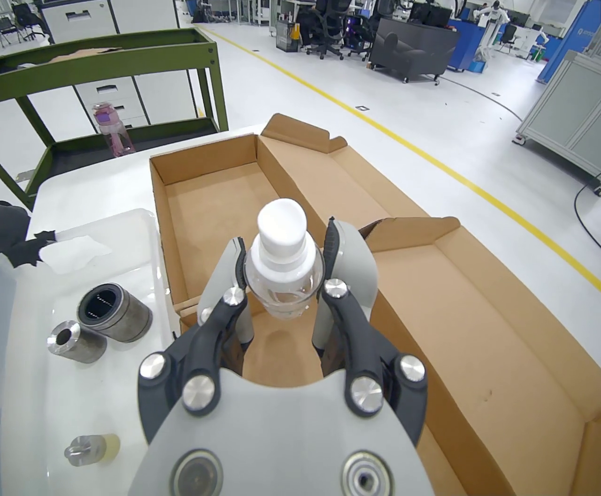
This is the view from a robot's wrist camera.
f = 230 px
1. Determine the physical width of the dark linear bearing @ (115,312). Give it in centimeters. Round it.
It's about 6 cm across.
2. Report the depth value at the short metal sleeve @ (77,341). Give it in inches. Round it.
9 in, roughly.
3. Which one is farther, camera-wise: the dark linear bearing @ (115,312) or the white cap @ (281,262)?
The dark linear bearing, by depth.
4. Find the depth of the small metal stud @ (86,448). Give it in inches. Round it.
Somewhere near 7 in.
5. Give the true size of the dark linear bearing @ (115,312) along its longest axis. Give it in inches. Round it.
I make the dark linear bearing @ (115,312) about 3 in.
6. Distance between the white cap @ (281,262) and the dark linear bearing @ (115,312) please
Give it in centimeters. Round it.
Around 25 cm.
